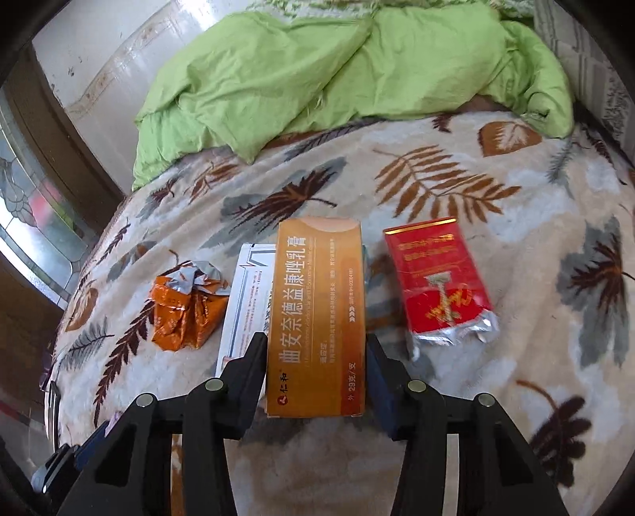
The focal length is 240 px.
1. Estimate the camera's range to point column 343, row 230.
5.2 inches from the camera.
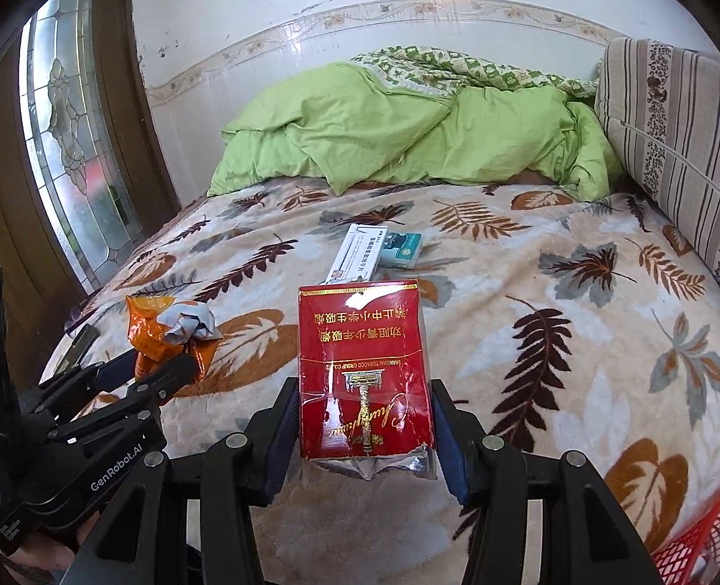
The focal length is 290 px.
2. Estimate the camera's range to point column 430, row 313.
10.6 inches from the camera.
